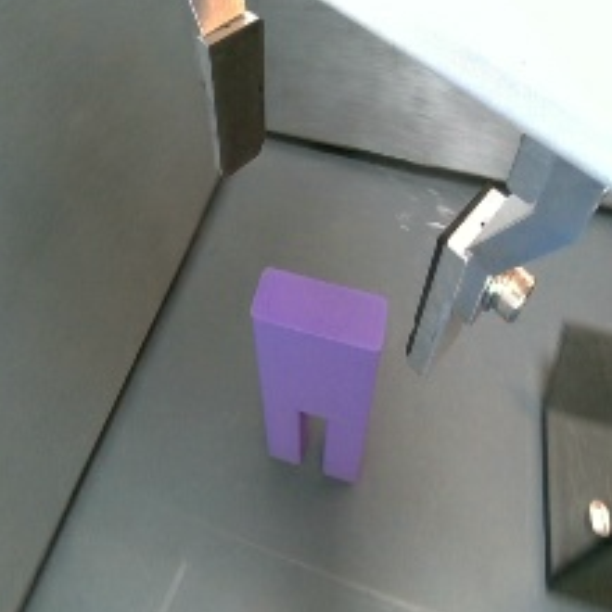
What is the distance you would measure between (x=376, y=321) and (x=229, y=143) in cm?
7.5

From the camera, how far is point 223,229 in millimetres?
337

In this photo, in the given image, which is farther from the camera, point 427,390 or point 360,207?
point 360,207

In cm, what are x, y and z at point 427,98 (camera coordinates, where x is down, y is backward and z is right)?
(-12.4, -35.3, 9.6)

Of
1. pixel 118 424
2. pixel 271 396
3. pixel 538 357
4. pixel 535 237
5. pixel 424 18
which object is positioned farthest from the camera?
pixel 538 357

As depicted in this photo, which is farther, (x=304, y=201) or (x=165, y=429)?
(x=304, y=201)

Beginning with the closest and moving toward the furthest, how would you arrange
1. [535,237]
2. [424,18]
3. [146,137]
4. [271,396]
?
[424,18]
[535,237]
[271,396]
[146,137]

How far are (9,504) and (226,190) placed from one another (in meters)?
0.224

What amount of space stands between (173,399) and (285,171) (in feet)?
0.576

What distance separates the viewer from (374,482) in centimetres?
24.3

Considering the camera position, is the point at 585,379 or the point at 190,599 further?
the point at 585,379

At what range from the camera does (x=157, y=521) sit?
0.763ft

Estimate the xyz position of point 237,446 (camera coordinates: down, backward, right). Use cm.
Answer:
(6.2, -25.3, -4.0)

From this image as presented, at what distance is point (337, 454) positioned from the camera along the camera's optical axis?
0.226 meters

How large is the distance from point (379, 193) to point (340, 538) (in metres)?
0.208

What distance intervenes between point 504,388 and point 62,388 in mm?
261

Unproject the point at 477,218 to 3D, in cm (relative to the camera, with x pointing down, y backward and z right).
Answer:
(-1.7, -11.2, 4.3)

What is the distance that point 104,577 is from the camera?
0.219 metres

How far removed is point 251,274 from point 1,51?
0.177m

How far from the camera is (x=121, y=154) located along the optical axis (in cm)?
29.0

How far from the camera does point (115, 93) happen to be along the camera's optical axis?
0.295m

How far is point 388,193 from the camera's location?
355mm

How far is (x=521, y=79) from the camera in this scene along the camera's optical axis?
0.217ft
